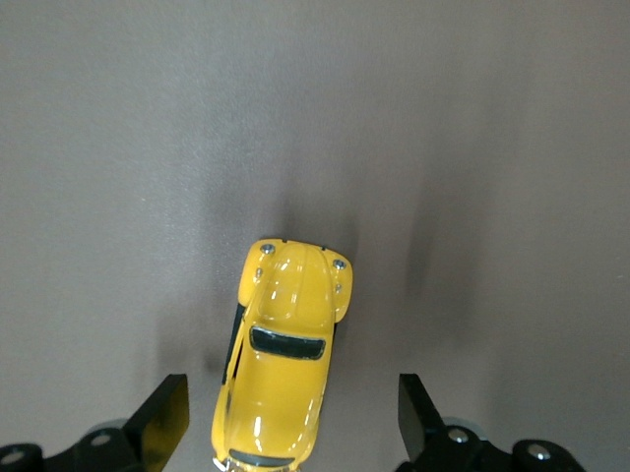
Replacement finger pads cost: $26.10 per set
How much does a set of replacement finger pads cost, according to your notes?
$26.10 per set

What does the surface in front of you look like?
It is a plain, smooth grey surface with some soft shadows on it.

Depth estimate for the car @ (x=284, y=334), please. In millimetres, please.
147 mm.

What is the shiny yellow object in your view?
It is a toy car with a rounded, Beetle-like shape.

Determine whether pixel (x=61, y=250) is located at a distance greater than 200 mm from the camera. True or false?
False.

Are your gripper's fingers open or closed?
They are open, with a wide gap between them.

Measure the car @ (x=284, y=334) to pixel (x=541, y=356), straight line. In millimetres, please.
133 mm.

